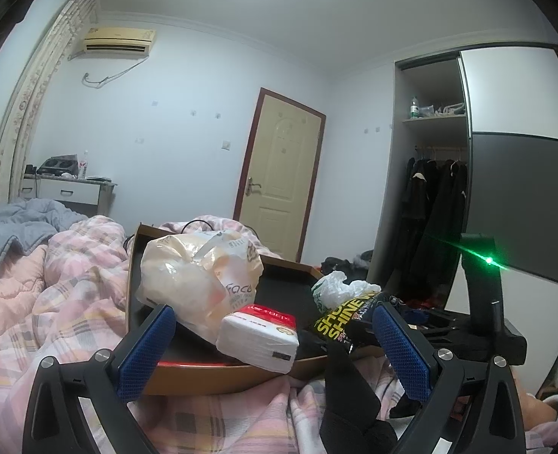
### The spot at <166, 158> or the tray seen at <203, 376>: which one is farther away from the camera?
The spot at <166, 158>.

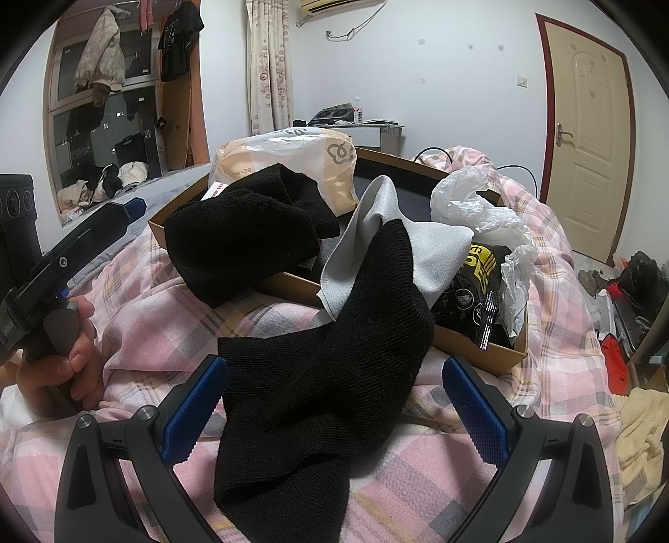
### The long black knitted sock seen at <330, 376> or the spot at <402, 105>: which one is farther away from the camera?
The spot at <402, 105>.

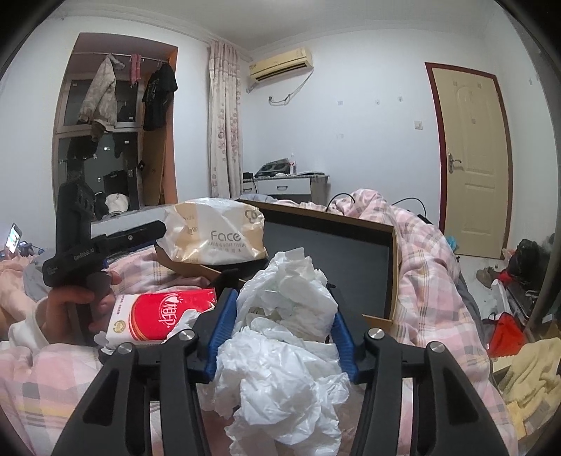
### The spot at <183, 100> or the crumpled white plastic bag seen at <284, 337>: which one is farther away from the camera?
The spot at <183, 100>.

